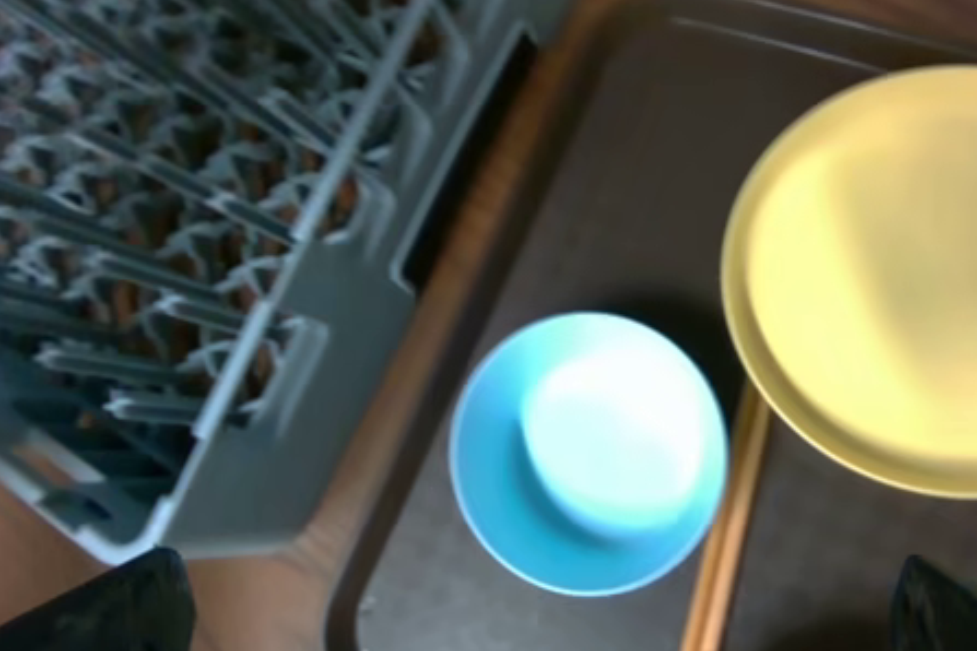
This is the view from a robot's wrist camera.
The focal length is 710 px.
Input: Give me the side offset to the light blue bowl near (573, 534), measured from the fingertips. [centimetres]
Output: 1.9 centimetres right
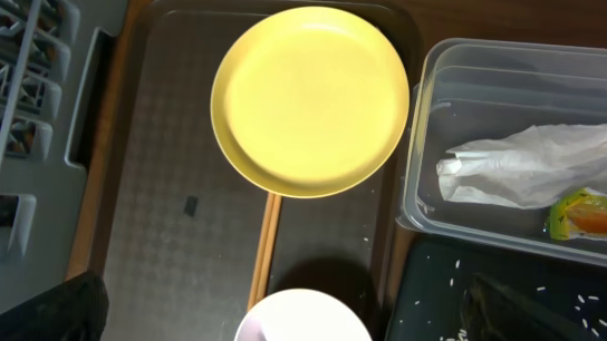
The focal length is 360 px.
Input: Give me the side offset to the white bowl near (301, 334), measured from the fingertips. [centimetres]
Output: 1.9 centimetres right
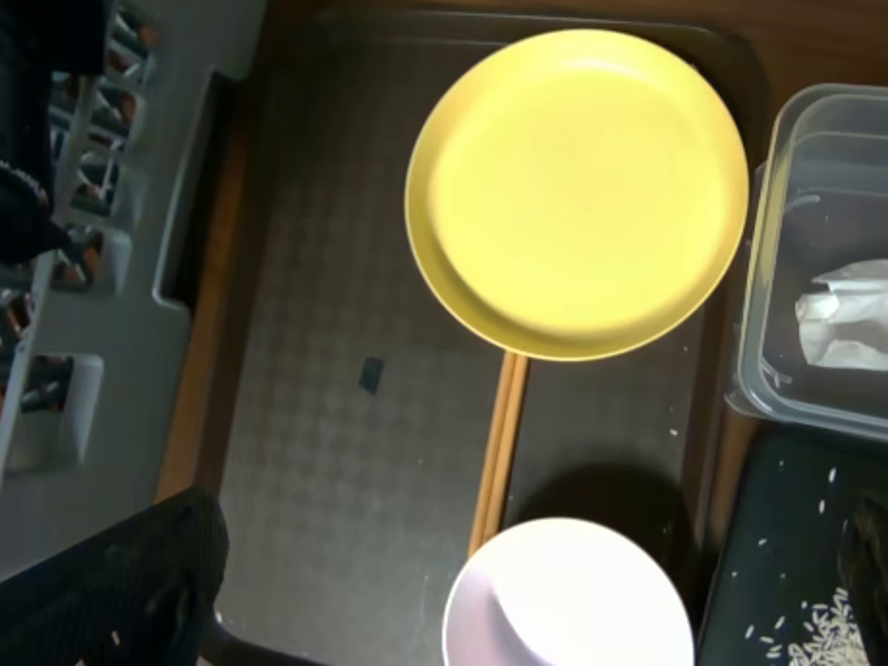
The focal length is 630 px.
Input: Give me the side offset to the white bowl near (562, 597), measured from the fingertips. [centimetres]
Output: 1.9 centimetres right
